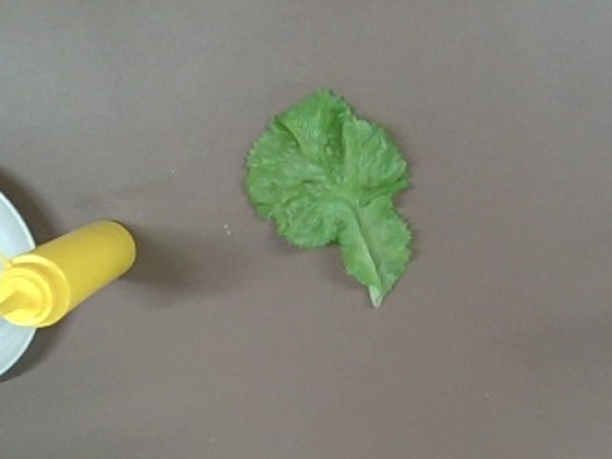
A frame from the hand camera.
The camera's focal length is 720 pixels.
[request] If I'm looking through this camera, how far away is the leaf, in m? Return JSON.
[reply] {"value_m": 0.550}
[request] For the leaf, is its width over 0.3 m? Return JSON.
[reply] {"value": false}
